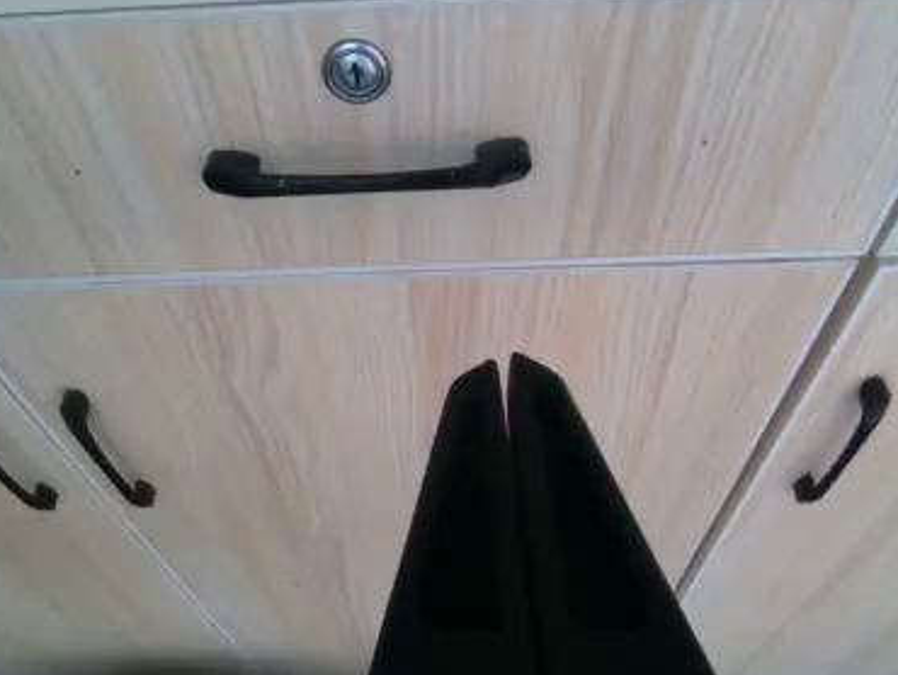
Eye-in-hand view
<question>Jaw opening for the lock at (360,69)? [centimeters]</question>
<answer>2.5</answer>
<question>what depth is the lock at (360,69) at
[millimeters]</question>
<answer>294</answer>
